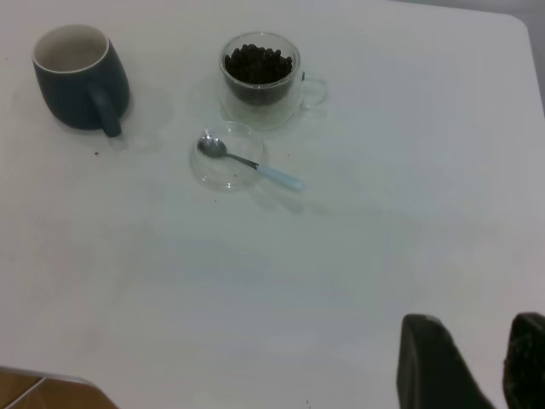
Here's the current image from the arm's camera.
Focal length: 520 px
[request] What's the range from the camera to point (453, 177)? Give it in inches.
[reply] 22.4 inches.
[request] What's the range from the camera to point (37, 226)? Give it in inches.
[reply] 20.7 inches.
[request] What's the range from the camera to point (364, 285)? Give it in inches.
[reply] 19.7 inches.
